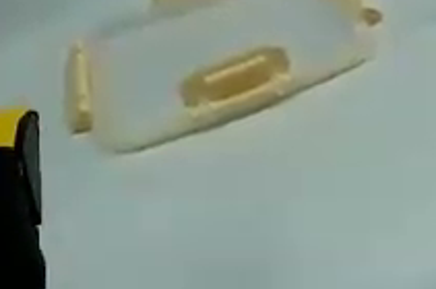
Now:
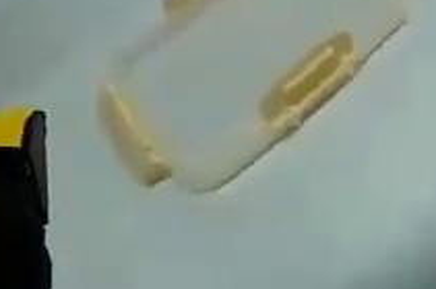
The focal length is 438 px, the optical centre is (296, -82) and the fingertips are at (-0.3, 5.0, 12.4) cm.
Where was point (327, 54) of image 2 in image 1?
[256, 62]
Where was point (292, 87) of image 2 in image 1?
[213, 81]
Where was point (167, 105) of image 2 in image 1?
[120, 73]
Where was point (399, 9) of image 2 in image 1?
[361, 50]
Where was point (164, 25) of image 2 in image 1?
[147, 12]
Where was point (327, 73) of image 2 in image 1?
[256, 81]
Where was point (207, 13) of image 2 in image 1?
[190, 14]
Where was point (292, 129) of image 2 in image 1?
[212, 124]
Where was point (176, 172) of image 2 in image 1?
[97, 126]
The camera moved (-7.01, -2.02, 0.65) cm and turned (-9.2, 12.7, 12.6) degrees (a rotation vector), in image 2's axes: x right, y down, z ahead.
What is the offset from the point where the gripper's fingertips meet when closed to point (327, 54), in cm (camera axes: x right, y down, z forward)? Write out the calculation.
Same point in image 1: (256, 62)
Lens distortion: small
Without the rotation = (256, 62) rotated by (9.2, -12.7, -12.6) degrees = (184, 7)
Shift in x = 184 − 327 = -143 px
Pixels from centre = 184 − 296 = -112 px
Depth = (focal length × move right − pixels from centre × move ahead) ÷ shift = (438 × (-7.01) − (-112) × 0.65) ÷ (-143) = (-3070.38 − (-72.8)) ÷ (-143) = -2997.58 ÷ (-143) = 21.0 cm
Right of the camera ≈ 1.5 cm
Down from the camera ≈ 6.8 cm
From the fingertips = (right, down, depth) − fingertips = (1.5, 6.8, 21.0) − (-0.3, 5.0, 12.4) = (1.8, 1.8, 8.6) cm
Would closing now pinch that exact spot? no
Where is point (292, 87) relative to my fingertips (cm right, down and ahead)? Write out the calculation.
Same point in image 1: (213, 81)
Lens distortion: noticeable, but triangulation still works here
Without the rotation = (213, 81) rotated by (9.2, -12.7, -12.6) degrees = (145, 37)
Shift in x = 145 − 292 = -147 px
Pixels from centre = 145 − 296 = -151 px
Depth = (focal length × move right − pixels from centre × move ahead) ÷ shift = (438 × (-7.01) − (-151) × 0.65) ÷ (-147) = (-3070.38 − (-98.15)) ÷ (-147) = -2972.23 ÷ (-147) = 20.2 cm
Right of the camera ≈ -0.2 cm
Down from the camera ≈ 8.2 cm
From the fingertips = (right, down, depth) − fingertips = (-0.2, 8.2, 20.2) − (-0.3, 5.0, 12.4) = (0.1, 3.2, 7.8) cm
Would closing now pinch that exact spot? no
